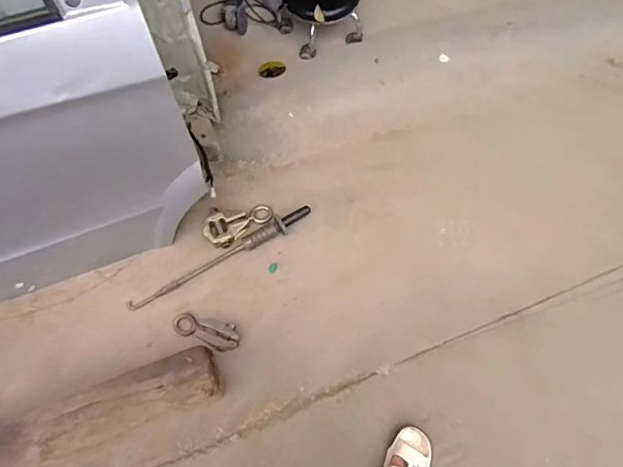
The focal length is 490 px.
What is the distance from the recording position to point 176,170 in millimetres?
1249

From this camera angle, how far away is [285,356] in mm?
1348

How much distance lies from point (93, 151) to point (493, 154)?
1199 mm

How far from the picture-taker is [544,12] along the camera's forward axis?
1.779 m

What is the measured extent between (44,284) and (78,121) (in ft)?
1.863

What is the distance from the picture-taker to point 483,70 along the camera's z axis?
1686 mm

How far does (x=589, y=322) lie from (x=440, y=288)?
40.0 centimetres

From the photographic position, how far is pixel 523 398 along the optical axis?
4.184 feet

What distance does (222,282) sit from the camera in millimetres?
1419

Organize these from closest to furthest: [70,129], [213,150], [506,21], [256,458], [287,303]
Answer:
[70,129] < [256,458] < [287,303] < [213,150] < [506,21]

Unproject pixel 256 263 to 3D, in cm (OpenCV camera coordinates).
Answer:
(-15.9, 8.8, 143.8)

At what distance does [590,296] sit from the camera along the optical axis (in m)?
1.355

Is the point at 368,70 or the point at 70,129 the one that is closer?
the point at 70,129

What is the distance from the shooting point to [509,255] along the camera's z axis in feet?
4.816

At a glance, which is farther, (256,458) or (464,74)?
(464,74)

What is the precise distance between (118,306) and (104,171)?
41.3 cm

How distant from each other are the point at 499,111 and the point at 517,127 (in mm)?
80

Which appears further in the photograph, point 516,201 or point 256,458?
point 516,201

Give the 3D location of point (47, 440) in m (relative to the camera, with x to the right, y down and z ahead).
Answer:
(-0.610, 0.480, 1.146)

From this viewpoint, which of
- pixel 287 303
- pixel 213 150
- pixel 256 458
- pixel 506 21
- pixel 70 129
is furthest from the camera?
pixel 506 21

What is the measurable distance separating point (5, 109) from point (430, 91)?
4.026 feet

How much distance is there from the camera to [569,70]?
1.703 metres

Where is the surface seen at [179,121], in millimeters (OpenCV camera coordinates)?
(-308, -263, 1155)
